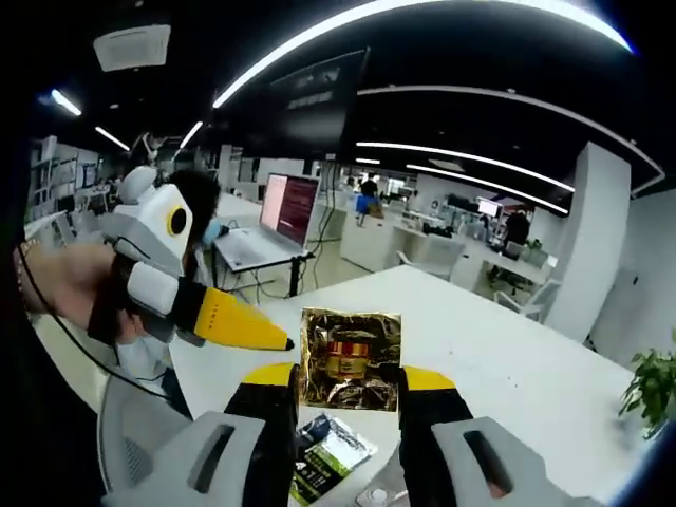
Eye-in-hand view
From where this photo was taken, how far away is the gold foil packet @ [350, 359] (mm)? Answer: Looks like 118 mm.
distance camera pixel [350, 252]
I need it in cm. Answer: Close to 326.4 cm.
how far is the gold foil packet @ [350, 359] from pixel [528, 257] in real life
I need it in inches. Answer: I get 155.6 in.
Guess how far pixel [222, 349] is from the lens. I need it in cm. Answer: The depth is 41.7 cm.
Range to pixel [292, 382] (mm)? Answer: 86 mm from the camera.
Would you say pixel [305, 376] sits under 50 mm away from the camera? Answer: No
